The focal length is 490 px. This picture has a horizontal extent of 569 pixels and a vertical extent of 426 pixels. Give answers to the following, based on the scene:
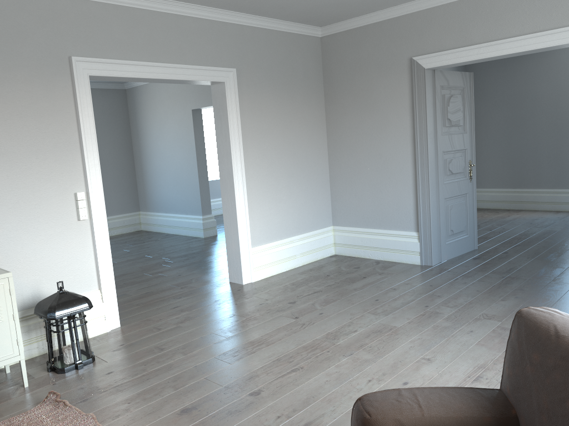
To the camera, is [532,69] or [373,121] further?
[532,69]

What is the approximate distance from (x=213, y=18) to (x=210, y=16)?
0.12 feet

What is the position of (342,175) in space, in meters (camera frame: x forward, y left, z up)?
(5.97, -0.70, 0.42)

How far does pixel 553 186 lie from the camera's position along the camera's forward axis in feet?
26.5

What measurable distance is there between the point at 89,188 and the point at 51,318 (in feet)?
3.60

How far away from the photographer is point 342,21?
218 inches

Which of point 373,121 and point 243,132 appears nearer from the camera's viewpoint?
point 243,132

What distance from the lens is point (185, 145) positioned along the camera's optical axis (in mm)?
8091

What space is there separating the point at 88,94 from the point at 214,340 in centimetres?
216

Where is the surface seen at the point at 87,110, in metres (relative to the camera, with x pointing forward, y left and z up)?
(3.87, 1.55, 0.78)

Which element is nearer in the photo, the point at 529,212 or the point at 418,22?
the point at 418,22

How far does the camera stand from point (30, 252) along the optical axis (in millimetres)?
3624

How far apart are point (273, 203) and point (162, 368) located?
2.52 meters

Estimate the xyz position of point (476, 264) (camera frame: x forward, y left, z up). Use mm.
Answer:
(5202, -2027, -582)

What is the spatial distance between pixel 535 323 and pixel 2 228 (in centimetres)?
339

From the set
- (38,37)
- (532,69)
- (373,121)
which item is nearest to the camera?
(38,37)

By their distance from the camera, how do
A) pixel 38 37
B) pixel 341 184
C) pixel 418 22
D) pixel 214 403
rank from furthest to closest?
pixel 341 184 → pixel 418 22 → pixel 38 37 → pixel 214 403

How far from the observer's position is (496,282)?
4551mm

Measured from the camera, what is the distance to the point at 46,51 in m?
3.66

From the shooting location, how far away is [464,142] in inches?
221

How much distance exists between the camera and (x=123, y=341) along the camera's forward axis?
3810 millimetres

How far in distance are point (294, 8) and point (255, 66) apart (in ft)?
2.29

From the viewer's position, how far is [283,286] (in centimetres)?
495
